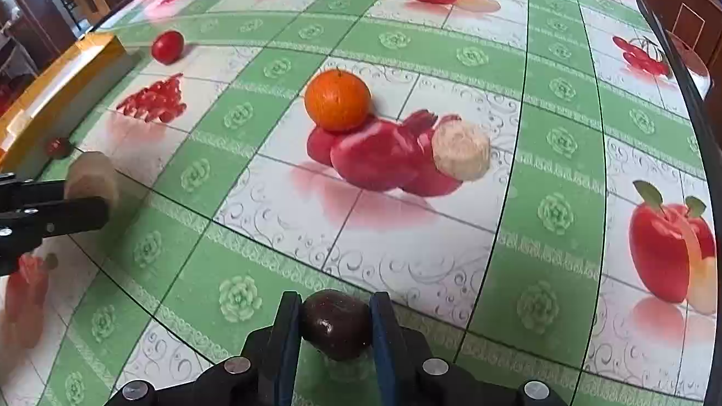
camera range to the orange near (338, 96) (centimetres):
16.3
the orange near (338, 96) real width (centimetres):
3.5
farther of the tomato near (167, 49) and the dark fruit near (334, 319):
tomato
